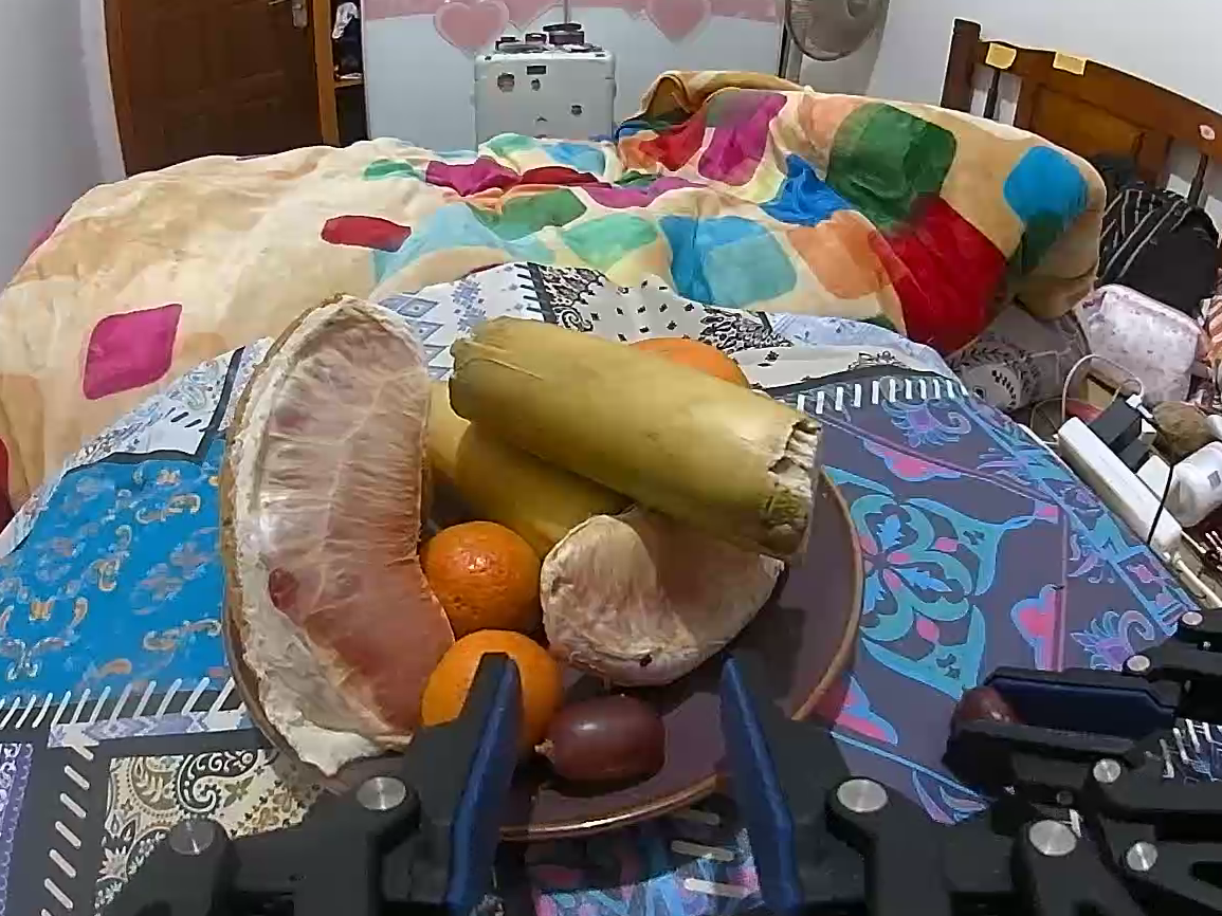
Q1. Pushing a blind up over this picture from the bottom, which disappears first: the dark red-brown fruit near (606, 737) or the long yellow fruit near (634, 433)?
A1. the dark red-brown fruit

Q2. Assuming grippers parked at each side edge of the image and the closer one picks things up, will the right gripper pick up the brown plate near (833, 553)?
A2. yes

